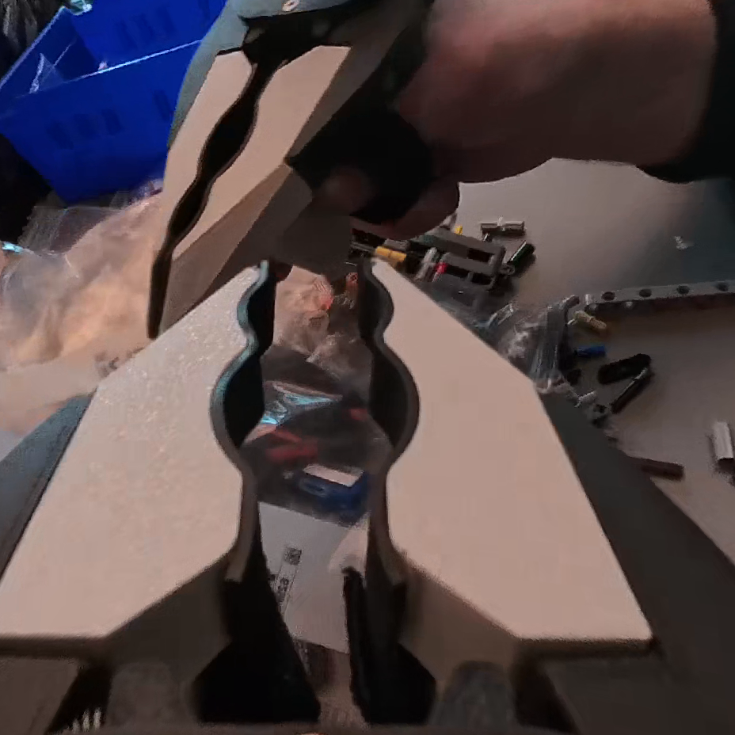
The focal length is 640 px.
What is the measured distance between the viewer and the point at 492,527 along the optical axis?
76 mm

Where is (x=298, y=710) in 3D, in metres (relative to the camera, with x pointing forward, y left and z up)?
(0.235, 0.027, -0.123)

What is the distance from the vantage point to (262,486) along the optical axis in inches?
11.46

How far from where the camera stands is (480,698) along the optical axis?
60 millimetres

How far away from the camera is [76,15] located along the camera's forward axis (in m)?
0.598

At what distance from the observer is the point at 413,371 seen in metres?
0.100

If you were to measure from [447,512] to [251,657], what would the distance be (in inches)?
7.22

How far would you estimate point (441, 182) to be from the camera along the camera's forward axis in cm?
25.4

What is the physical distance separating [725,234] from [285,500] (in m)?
0.257

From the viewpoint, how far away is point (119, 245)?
405 mm

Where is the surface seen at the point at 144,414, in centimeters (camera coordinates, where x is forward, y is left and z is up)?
(8.8, 3.2, -0.6)

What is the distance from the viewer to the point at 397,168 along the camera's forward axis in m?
0.199

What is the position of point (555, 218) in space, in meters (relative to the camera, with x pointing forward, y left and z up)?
(0.375, -0.106, 0.087)

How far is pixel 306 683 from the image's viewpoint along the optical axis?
0.240 meters
